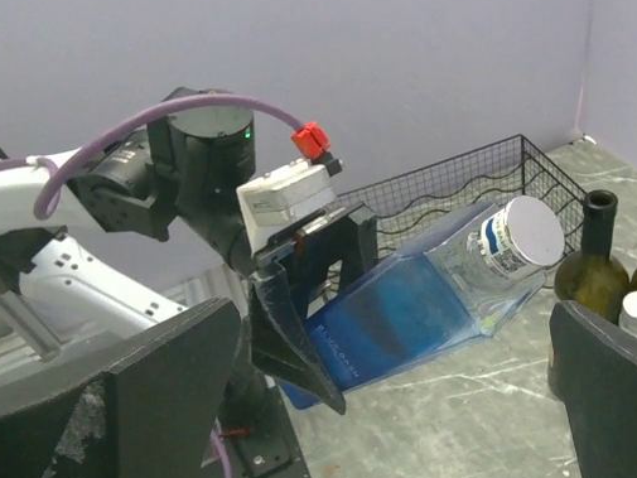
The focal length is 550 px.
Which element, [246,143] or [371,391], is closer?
[246,143]

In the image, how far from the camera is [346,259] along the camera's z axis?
0.40 m

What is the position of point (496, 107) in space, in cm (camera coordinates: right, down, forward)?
(32.1, -23.8, 95.5)

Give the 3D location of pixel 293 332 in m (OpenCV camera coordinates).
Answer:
(-0.016, 0.062, 0.372)

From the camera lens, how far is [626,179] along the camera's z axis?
890mm

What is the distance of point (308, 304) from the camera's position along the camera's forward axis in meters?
0.39

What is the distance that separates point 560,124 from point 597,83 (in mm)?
111

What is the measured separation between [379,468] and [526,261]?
0.48 metres

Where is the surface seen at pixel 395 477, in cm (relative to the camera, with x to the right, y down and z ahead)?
(8.8, 27.2, 61.7)

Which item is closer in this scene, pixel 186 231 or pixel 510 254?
pixel 510 254

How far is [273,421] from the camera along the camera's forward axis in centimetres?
70.7

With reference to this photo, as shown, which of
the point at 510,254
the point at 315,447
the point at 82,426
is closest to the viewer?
the point at 82,426

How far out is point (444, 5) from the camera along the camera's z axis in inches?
32.18

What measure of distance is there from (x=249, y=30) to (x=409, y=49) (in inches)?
9.72

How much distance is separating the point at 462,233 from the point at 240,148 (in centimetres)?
19.7

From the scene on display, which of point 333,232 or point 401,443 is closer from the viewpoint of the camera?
point 333,232

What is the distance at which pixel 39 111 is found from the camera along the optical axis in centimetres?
74.4

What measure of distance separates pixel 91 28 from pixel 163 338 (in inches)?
27.22

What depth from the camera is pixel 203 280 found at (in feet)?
3.14

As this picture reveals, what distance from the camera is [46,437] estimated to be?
8.1 cm

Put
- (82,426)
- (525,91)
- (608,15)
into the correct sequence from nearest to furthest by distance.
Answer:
1. (82,426)
2. (608,15)
3. (525,91)

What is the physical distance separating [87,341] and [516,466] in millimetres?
648

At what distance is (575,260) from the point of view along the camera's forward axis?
51.1 cm
